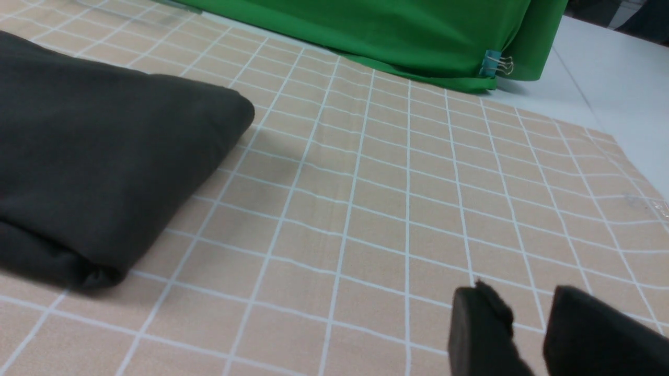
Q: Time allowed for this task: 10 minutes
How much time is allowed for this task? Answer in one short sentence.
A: The task is allowed 10 minutes.
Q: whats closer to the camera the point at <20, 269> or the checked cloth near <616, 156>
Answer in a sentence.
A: The point at <20, 269> is closer.
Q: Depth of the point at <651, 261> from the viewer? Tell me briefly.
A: Roughly 411 millimetres from the viewpoint.
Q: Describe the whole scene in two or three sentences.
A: A surface with a pale tan and white grid pattern fills most of the view, with a black piece of folded fabric lying on its left side. Green fabric hangs along the back, with a small clip near its right end. The dark tips of the gripper show at the bottom right.
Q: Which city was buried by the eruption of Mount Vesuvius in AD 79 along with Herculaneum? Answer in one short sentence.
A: Pompeii was buried along with Herculaneum.
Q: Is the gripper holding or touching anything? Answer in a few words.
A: Nothing that can be seen
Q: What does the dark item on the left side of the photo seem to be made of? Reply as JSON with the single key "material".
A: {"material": "fabric"}
